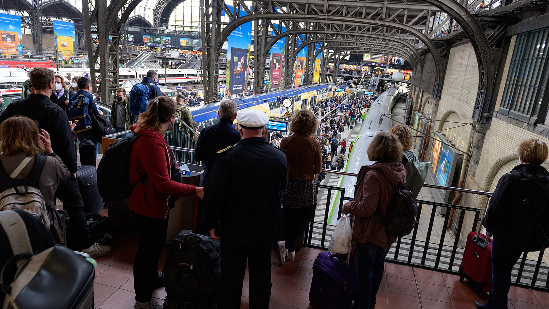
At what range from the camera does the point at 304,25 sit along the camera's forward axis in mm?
25922

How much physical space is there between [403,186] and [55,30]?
20.6 m

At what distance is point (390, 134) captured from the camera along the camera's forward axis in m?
2.49

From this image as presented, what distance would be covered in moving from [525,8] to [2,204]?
991cm

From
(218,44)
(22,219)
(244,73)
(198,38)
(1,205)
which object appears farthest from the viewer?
(198,38)

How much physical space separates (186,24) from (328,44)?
29432 mm

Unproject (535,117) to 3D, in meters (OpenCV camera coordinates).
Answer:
(5.26, -0.75, 6.82)

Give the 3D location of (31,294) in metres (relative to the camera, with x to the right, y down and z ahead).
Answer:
(-0.91, 0.52, 1.26)

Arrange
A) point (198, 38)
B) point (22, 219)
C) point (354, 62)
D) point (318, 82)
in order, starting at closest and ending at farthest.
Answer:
point (22, 219) → point (318, 82) → point (198, 38) → point (354, 62)

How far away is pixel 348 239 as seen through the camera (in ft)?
8.59

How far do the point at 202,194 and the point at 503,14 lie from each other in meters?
9.66

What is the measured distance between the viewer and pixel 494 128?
8.98 m

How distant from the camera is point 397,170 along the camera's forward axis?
7.91ft

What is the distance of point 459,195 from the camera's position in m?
9.21

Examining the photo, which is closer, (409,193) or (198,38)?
(409,193)

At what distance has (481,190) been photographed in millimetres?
9234

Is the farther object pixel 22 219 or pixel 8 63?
pixel 8 63

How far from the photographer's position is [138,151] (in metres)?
2.27

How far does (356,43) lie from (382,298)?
2982 cm

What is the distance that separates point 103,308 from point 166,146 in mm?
1318

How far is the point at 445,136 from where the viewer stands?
14523 mm

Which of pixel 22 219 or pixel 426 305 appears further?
pixel 426 305

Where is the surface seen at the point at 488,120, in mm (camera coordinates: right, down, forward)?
(5966, -937, 9430)
